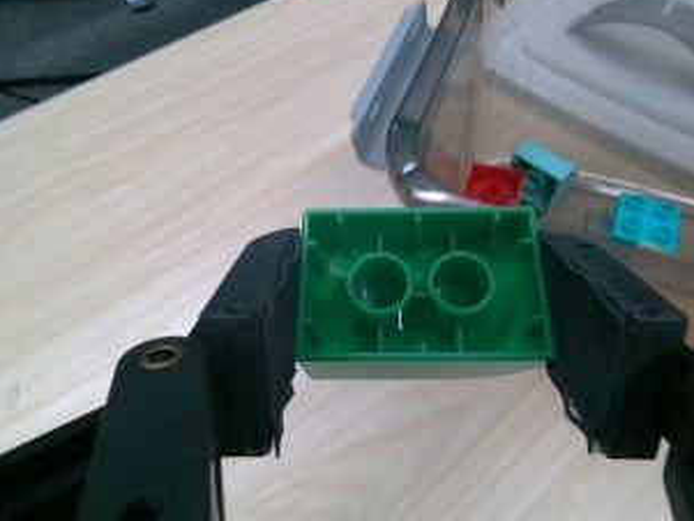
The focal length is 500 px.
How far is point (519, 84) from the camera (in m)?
0.356
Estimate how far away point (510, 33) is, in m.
0.381
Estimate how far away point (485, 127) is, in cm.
34.6
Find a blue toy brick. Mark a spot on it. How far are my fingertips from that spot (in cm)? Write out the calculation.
Where the fingertips would meet: at (418, 277), depth ≈ 11.4 cm
Blue toy brick: at (646, 215), depth ≈ 27.4 cm
Ahead = object depth - fingertip depth = 27.4 - 11.4 = 16.0 cm
Right of the fingertips ≈ 14.0 cm
Down from the fingertips ≈ -2.3 cm
Straight-line distance = √(ahead² + right² + down²) = √(16.0² + 14.0² + (-2.3)²) = 21.4 cm
